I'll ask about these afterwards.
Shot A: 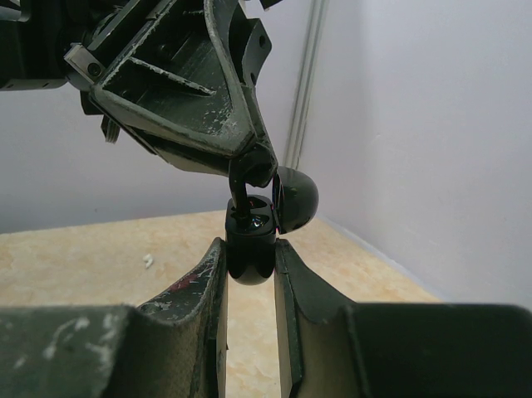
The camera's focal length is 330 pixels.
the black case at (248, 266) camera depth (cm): 12.6
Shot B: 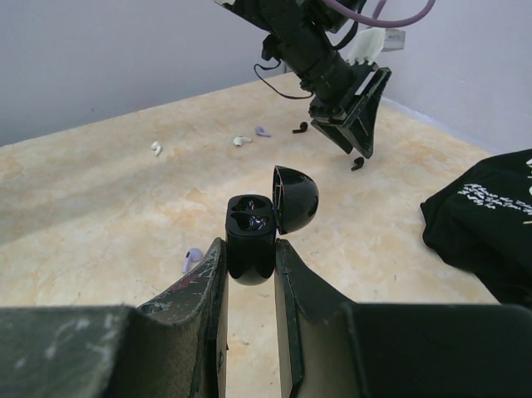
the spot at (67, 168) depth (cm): 51.4
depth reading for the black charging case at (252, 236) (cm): 12.5
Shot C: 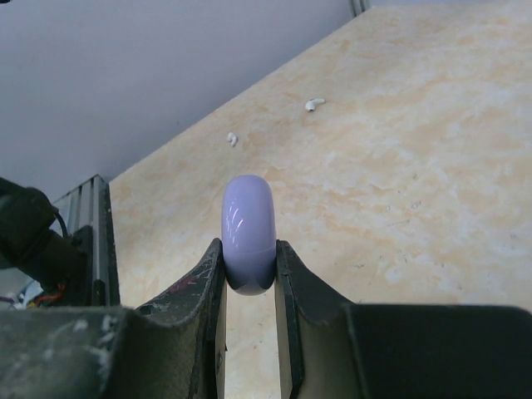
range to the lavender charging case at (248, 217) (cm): 11.9
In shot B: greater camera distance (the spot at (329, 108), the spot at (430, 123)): spot at (430, 123)
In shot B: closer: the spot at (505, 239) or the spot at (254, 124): spot at (505, 239)
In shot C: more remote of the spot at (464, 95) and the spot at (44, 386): spot at (464, 95)
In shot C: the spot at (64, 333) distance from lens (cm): 3.2
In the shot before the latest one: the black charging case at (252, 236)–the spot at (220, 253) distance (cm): 1.4
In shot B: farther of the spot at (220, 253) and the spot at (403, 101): spot at (403, 101)
